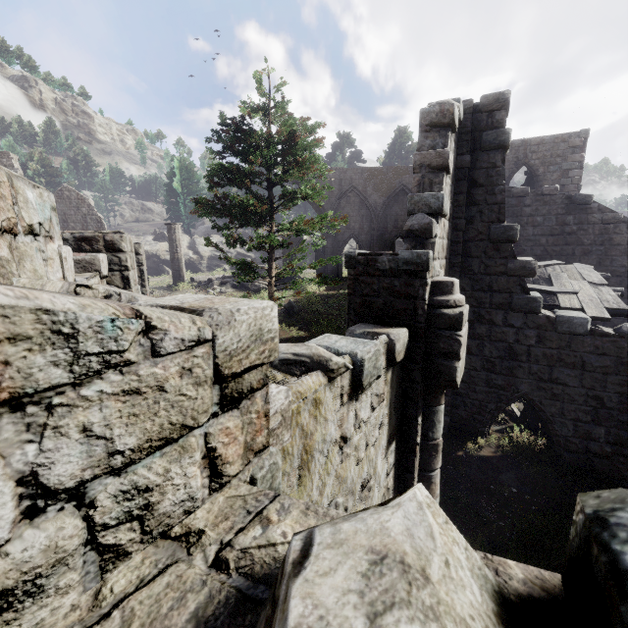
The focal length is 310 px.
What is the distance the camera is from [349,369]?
2900 millimetres

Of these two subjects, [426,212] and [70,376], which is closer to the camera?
[70,376]

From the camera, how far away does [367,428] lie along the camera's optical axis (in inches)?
151

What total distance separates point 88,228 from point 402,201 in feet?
77.9

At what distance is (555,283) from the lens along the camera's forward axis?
33.9 ft

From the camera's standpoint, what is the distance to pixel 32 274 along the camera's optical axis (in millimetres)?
1746

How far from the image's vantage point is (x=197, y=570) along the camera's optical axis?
95cm

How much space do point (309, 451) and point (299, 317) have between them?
16.8 metres

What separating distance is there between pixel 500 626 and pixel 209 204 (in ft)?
45.0

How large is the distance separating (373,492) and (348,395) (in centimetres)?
197

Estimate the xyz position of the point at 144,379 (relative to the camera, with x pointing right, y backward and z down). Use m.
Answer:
(-0.54, -0.99, 0.21)

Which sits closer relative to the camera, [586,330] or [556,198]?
[586,330]

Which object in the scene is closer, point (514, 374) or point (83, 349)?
point (83, 349)

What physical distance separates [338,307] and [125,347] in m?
20.3

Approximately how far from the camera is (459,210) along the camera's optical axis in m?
8.70

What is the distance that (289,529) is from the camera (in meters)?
1.09

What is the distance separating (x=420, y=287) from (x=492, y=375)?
20.3ft

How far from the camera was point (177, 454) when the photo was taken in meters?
1.13

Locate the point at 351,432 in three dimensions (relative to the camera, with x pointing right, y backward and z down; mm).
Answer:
(412, -3428, 1291)

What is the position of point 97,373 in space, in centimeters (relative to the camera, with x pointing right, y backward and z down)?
(-60, -87, 16)

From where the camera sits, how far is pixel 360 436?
3.68m

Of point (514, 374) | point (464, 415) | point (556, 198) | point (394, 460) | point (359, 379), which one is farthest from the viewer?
point (556, 198)

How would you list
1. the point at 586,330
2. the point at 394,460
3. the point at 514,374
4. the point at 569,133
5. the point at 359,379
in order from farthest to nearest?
the point at 569,133, the point at 514,374, the point at 586,330, the point at 394,460, the point at 359,379
